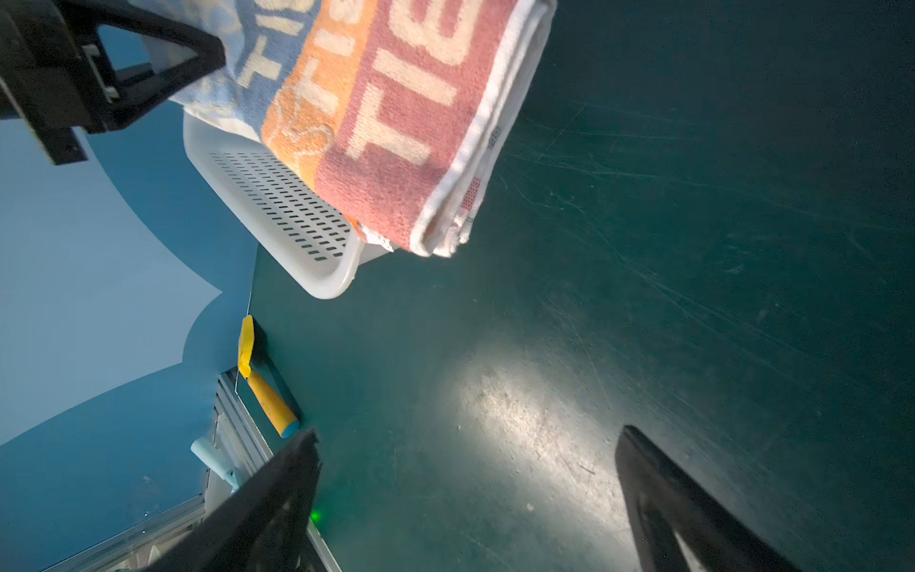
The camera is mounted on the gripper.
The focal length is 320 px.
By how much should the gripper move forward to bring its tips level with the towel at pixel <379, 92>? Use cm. 12.1
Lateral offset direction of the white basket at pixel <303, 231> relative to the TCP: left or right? left
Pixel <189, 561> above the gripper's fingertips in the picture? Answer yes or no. No
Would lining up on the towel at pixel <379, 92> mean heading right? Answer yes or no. No
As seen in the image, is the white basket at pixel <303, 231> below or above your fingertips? Above
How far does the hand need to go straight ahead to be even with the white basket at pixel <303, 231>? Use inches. 7.4
